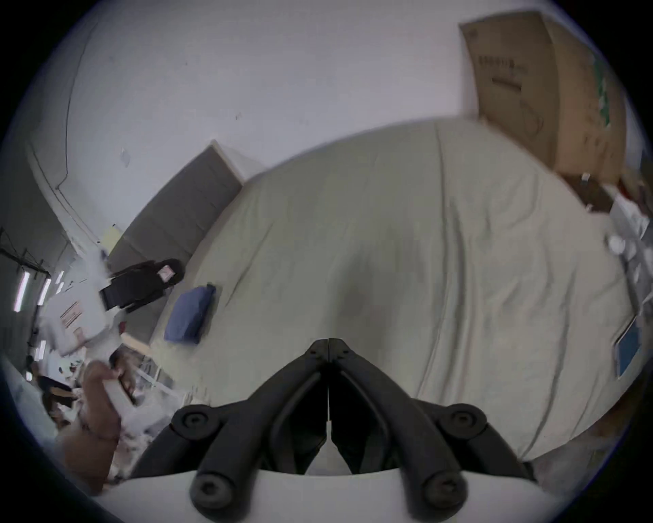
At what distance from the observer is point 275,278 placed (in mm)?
443

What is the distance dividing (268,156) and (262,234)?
0.745 m

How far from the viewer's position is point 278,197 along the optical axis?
729 millimetres

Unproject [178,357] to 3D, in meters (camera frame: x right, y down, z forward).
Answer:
(-0.448, 0.289, 0.423)

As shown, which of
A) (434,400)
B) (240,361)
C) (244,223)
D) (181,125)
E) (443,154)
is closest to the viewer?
(434,400)

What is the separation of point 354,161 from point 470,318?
63.4 cm

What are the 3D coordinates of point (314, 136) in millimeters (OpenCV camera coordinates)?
(-68, -688, 917)

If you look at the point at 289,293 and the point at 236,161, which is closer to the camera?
the point at 289,293

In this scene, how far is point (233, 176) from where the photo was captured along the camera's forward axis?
112.1cm

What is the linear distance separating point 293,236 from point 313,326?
0.269 meters

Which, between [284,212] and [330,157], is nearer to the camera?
[284,212]

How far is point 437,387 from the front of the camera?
0.620 feet

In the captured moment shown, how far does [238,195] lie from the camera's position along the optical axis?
105.1 cm

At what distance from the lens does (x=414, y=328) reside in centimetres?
25.4

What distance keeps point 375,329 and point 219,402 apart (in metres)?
0.352

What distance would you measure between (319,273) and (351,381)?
0.327 m

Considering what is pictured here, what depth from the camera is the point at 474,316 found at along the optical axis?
0.219m

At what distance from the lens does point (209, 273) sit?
0.615 m

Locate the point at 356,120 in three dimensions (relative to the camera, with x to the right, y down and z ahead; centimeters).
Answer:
(15.1, -71.8, 80.6)

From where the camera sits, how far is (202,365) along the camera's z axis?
1.211 ft

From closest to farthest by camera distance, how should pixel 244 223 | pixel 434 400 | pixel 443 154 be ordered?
pixel 434 400, pixel 443 154, pixel 244 223

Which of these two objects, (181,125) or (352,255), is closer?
(352,255)

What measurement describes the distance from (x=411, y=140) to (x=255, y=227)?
67.0 cm
